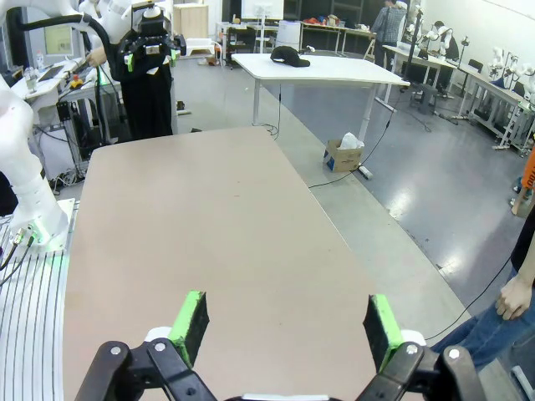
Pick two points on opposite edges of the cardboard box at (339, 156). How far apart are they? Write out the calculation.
Real size ≈ 31.9 cm
Opposite edges: (325, 152), (359, 162)
Apparent size = √((359 − 325)² + (162 − 152)²) = 35 px
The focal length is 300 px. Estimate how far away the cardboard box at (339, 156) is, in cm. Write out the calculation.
Distance from the camera = focal length × real size / apparent size = 300 × 31.9 / 35 = 273.4 cm
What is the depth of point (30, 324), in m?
0.550
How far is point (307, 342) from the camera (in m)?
0.473
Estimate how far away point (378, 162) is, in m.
2.825
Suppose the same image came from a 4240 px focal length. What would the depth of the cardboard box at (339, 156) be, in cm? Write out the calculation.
Distance from the camera = focal length × real size / apparent size = 4240 × 31.9 / 35 = 3864.5 cm
